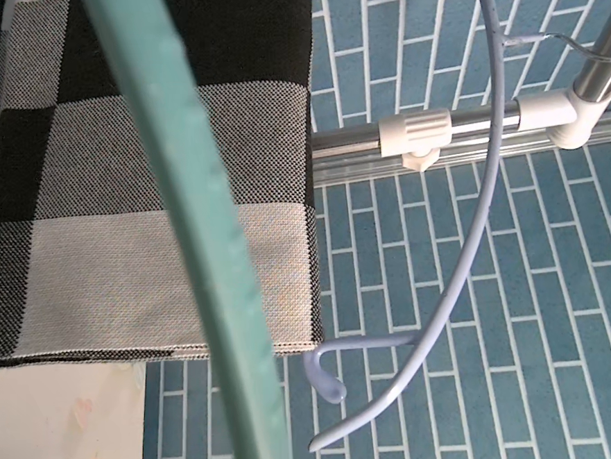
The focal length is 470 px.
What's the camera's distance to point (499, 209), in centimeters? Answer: 73.0 centimeters
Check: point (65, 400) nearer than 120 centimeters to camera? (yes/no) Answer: yes
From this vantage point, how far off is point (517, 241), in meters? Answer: 0.710 meters
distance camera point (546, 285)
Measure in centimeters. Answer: 68.2 centimeters
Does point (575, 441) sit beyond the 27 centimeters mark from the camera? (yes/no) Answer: yes
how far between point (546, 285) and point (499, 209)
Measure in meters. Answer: 0.123 meters
